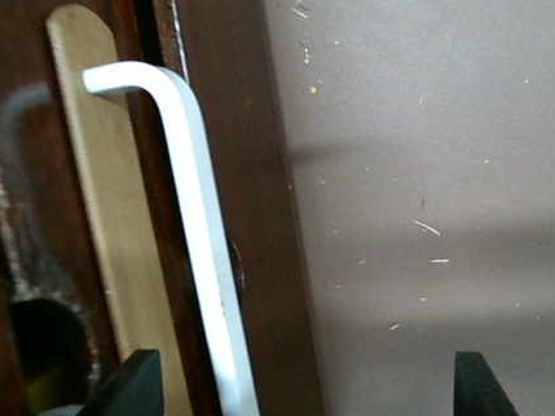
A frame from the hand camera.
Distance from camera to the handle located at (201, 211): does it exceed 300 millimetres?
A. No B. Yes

A

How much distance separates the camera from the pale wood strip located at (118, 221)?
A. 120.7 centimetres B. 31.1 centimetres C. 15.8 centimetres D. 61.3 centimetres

C

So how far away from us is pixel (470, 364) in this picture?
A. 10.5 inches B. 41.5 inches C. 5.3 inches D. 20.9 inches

C

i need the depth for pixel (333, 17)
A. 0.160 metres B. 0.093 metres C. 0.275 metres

C

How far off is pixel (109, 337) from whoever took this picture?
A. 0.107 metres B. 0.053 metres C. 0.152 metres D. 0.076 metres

C

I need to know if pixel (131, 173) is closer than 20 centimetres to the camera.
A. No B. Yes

B

